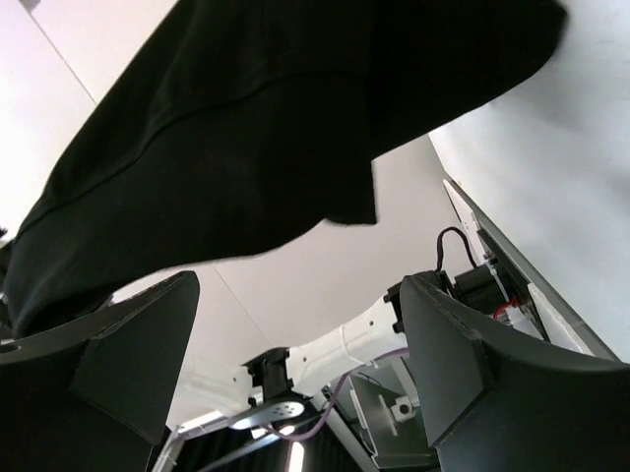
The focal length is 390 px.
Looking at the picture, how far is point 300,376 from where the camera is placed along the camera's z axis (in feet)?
1.874

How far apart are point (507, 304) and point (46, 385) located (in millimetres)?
505

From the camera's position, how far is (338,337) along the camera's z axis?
0.565m

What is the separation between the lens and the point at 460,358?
94 millimetres

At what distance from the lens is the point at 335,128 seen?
0.168 metres

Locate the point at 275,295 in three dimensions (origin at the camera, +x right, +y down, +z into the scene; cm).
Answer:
(-9.7, 13.0, 93.5)

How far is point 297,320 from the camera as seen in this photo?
3.142ft

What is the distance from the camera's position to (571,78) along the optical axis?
136 mm

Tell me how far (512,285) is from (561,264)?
0.773 ft

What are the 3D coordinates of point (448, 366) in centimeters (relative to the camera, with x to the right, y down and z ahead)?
(3.5, 3.3, 10.1)

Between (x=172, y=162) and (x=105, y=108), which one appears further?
(x=105, y=108)

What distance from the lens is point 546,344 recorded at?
3.29 inches

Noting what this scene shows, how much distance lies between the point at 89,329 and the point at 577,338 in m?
0.346

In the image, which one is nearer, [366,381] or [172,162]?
[172,162]

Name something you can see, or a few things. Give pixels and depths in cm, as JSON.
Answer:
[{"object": "clothing", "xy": [276, 118], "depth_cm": 16.8}]

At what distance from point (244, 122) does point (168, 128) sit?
0.044 metres

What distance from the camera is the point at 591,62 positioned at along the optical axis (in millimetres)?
120

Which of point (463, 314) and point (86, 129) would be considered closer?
point (463, 314)
